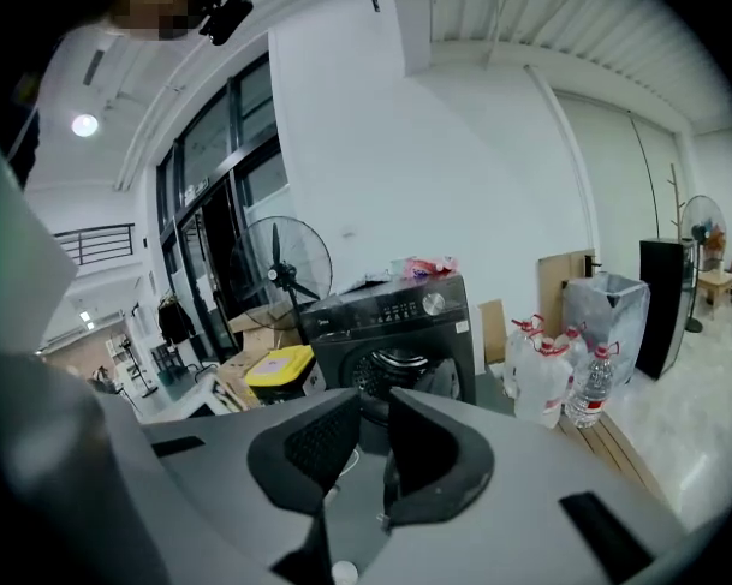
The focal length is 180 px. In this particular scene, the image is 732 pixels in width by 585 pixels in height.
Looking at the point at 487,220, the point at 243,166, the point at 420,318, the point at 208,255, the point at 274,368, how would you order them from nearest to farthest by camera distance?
the point at 420,318 < the point at 274,368 < the point at 487,220 < the point at 243,166 < the point at 208,255

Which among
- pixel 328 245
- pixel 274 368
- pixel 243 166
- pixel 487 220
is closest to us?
pixel 274 368

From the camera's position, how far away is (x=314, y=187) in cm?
128.0

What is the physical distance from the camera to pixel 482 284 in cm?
115.1

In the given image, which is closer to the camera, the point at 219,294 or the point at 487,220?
the point at 487,220

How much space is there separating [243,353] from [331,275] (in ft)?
3.896

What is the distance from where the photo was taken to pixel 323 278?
1.189 metres

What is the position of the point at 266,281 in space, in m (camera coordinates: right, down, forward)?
(-0.669, -0.076, 1.146)

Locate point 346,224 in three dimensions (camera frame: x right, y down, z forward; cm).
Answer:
(-14.2, -50.0, 128.9)

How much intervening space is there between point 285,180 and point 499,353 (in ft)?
8.343

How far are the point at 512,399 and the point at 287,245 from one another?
1.785m

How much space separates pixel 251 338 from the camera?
1551 millimetres

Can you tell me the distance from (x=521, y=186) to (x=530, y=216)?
222 millimetres

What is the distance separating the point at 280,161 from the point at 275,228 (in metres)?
1.200

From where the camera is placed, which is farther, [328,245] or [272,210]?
[272,210]

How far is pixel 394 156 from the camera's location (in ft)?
3.606

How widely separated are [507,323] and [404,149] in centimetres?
148.1

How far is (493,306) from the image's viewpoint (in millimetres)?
1131

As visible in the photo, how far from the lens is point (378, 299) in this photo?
1.808 feet

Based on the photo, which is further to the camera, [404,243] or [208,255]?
[208,255]

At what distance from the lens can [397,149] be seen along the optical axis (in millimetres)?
1083

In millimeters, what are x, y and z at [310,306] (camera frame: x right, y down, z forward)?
(-217, 56, 700)

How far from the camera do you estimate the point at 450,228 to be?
112.8 cm
